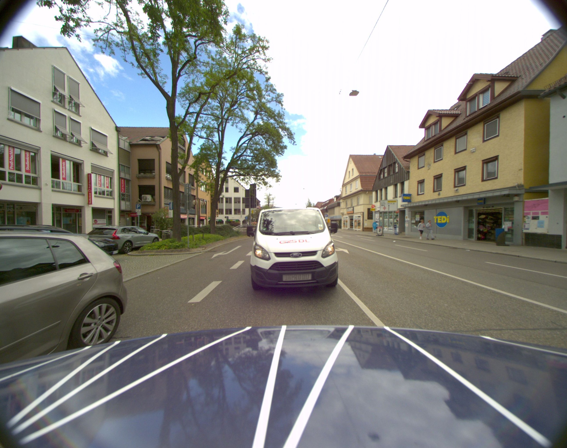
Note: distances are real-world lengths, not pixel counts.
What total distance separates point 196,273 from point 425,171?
22.2 metres

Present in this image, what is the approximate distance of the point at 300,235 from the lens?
178 inches

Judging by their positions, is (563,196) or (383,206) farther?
(383,206)

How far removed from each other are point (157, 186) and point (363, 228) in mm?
31614

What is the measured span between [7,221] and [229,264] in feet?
62.9

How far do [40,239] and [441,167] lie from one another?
2642cm

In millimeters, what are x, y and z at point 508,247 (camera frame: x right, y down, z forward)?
(13099, 1233, 11674)

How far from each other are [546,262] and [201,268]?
44.8 feet

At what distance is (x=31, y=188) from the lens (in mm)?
14148

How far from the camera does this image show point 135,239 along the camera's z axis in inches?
493

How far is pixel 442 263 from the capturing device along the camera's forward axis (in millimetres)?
7635

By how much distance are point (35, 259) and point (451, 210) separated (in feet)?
71.5

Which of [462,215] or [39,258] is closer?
[39,258]

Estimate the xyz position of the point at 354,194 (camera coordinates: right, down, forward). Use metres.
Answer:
(13.18, -6.05, 37.70)

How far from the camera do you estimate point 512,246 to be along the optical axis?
1192 cm

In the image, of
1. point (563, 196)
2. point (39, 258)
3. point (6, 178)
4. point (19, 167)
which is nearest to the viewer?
point (39, 258)

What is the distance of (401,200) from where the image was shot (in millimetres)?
23371

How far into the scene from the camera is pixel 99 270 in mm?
2723

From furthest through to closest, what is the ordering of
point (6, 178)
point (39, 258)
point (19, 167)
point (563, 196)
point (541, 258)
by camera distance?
1. point (19, 167)
2. point (6, 178)
3. point (563, 196)
4. point (541, 258)
5. point (39, 258)

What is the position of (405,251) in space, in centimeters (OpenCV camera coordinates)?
(649, 136, 1069)

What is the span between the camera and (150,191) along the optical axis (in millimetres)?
28166

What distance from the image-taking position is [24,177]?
13.7 meters

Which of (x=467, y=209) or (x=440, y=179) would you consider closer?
(x=467, y=209)
